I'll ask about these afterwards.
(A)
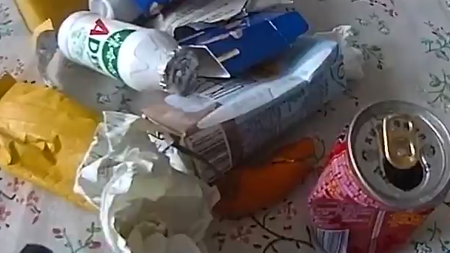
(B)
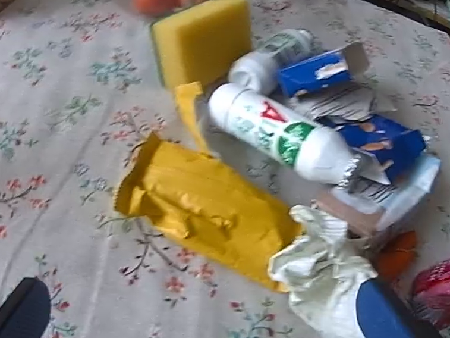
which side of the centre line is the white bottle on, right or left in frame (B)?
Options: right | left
right
